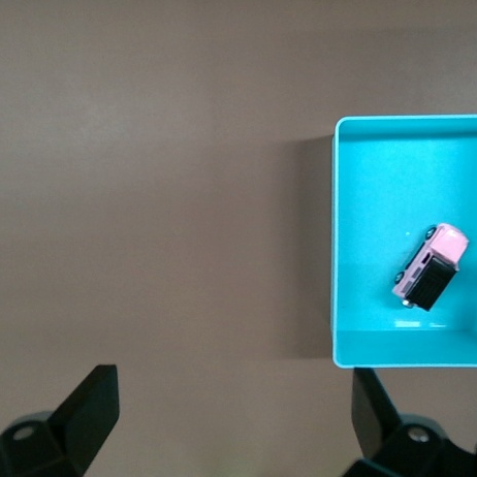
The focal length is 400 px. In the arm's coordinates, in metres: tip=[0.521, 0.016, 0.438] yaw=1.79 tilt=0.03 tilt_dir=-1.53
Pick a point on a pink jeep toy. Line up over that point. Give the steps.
Pink jeep toy: pixel (428, 266)
Where the gripper would land: (263, 240)
Gap right in the image ≈ 0.213 m
Gap up in the image ≈ -0.029 m
Image right, in the arm's axes = (cos(yaw), sin(yaw)) = (cos(1.79), sin(1.79)) = (-0.217, 0.976)
Image up, in the arm's axes = (-sin(yaw), cos(yaw)) = (-0.976, -0.217)
Move = gap right · image right + gap up · image up = 0.213 · (-0.217, 0.976) + (-0.029) · (-0.976, -0.217) = (-0.018, 0.214) m
Goal = tip + move = (0.521, 0.016) + (-0.018, 0.214) = (0.503, 0.230) m
Length of the move = √((-0.018)² + 0.214²) = 0.215 m
Lined up to begin with (within 0.02 m)? 0.215 ≥ 0.02, so no
